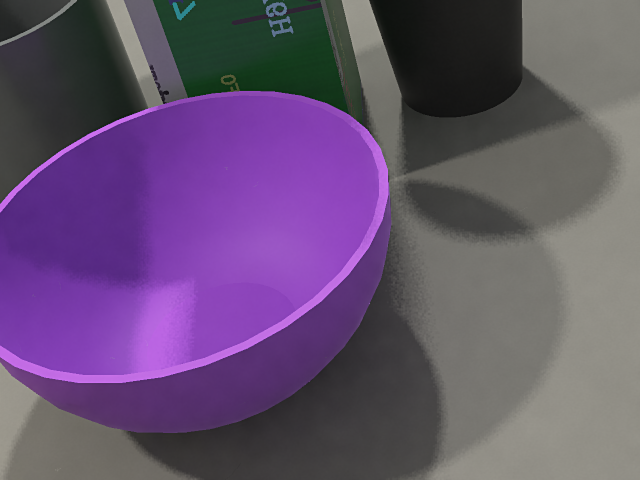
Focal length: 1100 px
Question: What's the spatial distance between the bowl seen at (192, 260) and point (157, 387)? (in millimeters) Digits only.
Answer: 121

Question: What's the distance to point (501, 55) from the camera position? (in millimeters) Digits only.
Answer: 454

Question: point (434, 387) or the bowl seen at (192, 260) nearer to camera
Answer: point (434, 387)

